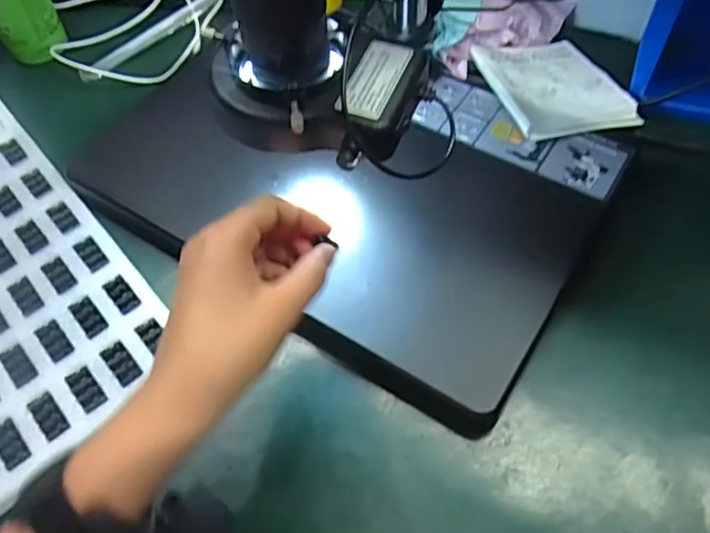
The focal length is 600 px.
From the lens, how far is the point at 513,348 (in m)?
0.368

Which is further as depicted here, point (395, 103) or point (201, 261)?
point (395, 103)

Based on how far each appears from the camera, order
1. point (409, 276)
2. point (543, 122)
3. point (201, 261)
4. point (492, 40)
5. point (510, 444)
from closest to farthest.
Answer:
point (201, 261)
point (510, 444)
point (409, 276)
point (543, 122)
point (492, 40)

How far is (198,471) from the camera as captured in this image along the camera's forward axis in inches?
13.72

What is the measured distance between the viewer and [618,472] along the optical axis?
1.128 ft

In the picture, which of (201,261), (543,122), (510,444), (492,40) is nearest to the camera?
(201,261)

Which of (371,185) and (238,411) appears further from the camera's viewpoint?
(371,185)

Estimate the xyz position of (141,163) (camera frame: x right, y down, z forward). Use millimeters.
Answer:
(-170, -82, 474)

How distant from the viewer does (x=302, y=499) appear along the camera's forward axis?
1.132 feet

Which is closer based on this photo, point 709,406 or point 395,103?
point 395,103

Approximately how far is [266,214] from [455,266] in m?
0.160

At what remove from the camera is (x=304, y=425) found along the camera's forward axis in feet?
1.220

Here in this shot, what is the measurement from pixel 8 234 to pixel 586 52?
1.633 ft

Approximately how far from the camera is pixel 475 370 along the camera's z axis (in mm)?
364

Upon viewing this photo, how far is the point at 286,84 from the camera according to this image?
31.3 cm

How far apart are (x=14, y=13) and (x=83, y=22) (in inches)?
3.19

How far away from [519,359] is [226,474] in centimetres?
18.9

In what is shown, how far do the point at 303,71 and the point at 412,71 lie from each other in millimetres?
61

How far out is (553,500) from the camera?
0.338 metres

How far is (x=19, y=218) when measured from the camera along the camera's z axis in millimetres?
456

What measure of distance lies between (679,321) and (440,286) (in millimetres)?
161

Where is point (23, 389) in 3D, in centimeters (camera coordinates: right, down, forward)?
(-21.2, 7.8, 38.0)

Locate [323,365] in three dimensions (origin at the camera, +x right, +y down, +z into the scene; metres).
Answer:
(-0.021, 0.066, 0.395)
